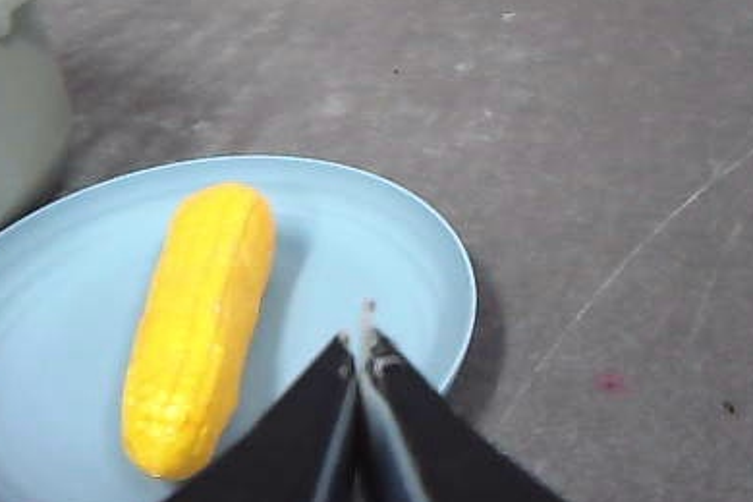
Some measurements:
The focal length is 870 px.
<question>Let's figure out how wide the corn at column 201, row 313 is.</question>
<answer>That'd be about 1.4 inches.</answer>
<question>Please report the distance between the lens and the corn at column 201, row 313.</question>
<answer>About 11.1 inches from the camera.</answer>
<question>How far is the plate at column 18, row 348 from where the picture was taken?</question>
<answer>Its depth is about 12.6 inches.</answer>
